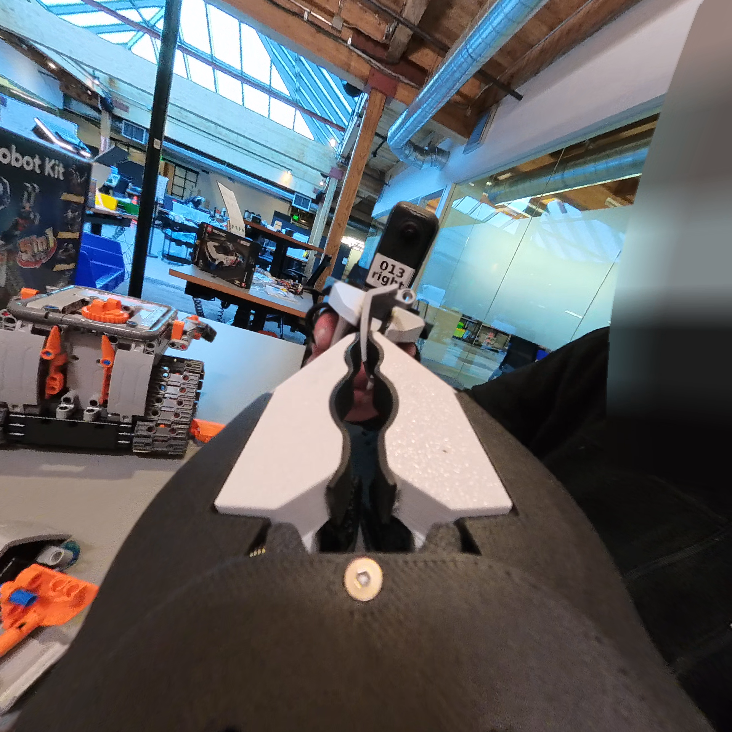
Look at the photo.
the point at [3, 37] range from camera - 15 feet
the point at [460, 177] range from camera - 13 feet
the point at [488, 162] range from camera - 11 feet
